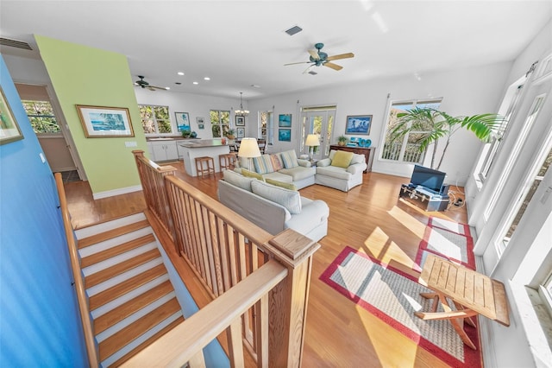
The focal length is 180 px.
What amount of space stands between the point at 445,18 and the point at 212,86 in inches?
230

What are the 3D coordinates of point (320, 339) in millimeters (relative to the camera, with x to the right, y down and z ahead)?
(334, 1169, 1321)

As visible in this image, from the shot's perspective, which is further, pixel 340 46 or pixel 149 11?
pixel 340 46

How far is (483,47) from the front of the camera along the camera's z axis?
2.88 meters

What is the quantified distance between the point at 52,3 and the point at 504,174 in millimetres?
5648

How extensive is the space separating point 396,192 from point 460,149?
1969 millimetres

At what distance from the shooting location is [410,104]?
189 inches

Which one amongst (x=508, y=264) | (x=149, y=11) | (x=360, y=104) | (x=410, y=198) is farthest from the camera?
(x=360, y=104)

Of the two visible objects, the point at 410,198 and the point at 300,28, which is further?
the point at 410,198

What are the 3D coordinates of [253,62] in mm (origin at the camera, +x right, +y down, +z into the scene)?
(-481, -2549, 3701)

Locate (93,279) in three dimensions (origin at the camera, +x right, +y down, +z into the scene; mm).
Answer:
(-2159, 1128, 2082)

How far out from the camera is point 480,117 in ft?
9.84

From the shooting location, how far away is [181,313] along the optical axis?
213cm

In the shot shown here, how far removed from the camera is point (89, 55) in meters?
2.84

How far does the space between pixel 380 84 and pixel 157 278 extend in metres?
6.67

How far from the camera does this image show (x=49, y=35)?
8.14ft

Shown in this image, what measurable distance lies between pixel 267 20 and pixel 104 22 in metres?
2.05

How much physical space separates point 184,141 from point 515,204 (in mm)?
7791

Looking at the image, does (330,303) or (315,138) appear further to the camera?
(315,138)

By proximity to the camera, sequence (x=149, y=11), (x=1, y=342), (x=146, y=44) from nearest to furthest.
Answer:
(x=1, y=342)
(x=149, y=11)
(x=146, y=44)

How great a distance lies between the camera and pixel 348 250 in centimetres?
220

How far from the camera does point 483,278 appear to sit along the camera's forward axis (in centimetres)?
136

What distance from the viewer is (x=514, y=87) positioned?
336cm
